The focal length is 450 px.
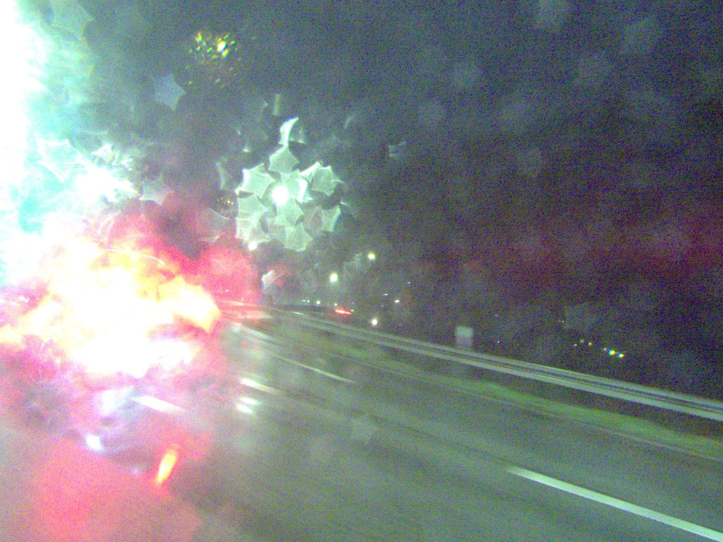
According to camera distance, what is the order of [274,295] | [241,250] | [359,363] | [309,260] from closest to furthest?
[359,363] < [241,250] < [274,295] < [309,260]

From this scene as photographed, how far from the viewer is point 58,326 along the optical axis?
4541mm

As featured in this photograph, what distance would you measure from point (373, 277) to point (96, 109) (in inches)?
1022

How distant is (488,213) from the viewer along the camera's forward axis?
2067 centimetres

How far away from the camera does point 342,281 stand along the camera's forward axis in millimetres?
26341

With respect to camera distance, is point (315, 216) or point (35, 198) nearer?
point (35, 198)

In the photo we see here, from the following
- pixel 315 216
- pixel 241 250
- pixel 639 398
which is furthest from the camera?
pixel 315 216

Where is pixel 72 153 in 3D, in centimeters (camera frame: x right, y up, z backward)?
(-1076, 423, -1645)

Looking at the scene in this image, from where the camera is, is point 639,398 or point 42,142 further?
point 42,142

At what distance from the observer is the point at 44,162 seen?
15946 mm

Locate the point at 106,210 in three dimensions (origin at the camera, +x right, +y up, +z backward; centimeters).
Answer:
(-168, 38, -290)

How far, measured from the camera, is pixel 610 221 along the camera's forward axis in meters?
23.5

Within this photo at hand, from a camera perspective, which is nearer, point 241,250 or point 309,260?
point 241,250

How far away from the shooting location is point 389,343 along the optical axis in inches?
438

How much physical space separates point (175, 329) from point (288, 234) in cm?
3777

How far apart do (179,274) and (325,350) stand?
24.1 feet

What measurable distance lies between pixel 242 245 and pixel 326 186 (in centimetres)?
642

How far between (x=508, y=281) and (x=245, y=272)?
51.7ft

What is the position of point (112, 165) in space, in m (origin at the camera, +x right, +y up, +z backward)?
(-1.96, 0.80, -3.47)

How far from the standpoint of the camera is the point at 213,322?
17.1ft

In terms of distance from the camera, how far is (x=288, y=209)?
42.3m

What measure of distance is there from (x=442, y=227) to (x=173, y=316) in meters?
15.5

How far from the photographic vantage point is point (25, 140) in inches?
616
